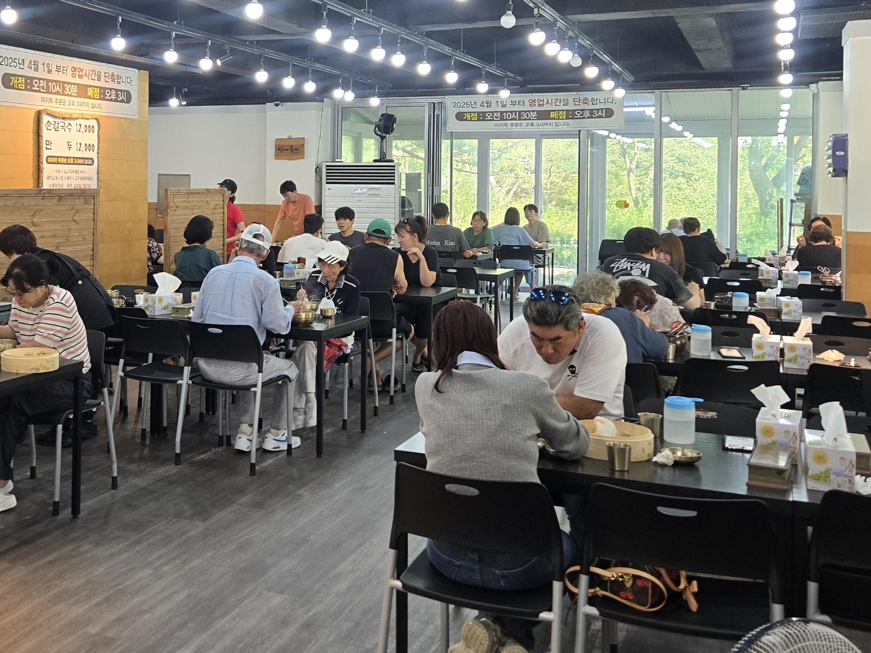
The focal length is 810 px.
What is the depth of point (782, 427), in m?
2.599
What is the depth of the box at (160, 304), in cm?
537.3
